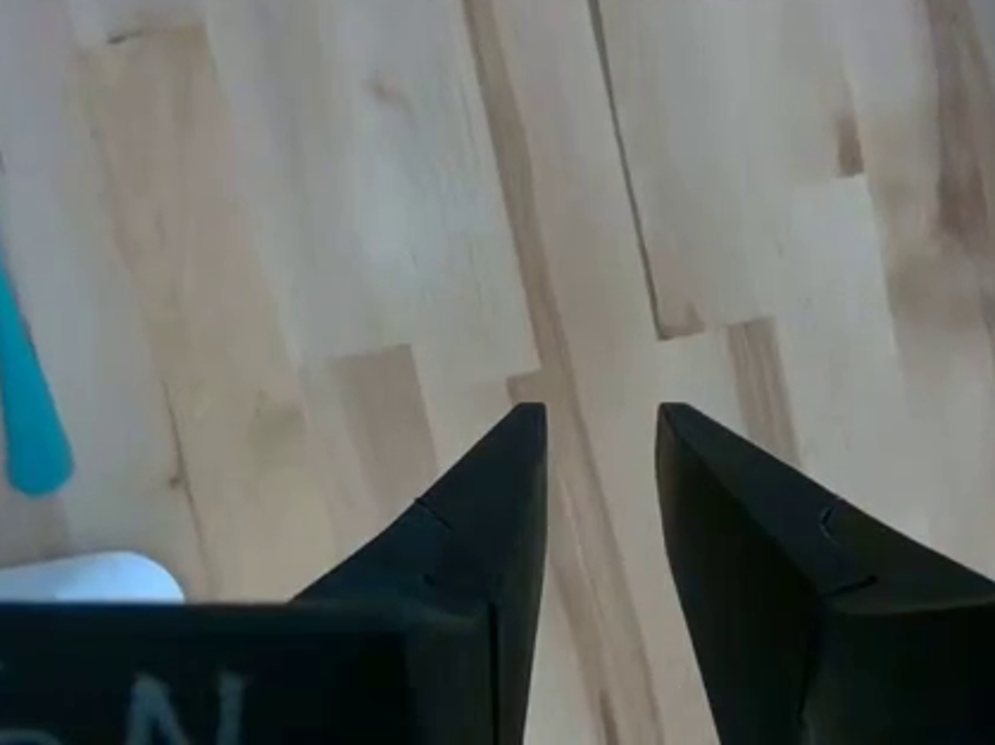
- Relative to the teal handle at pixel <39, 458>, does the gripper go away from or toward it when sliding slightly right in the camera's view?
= away from
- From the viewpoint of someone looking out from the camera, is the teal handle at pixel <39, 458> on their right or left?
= left
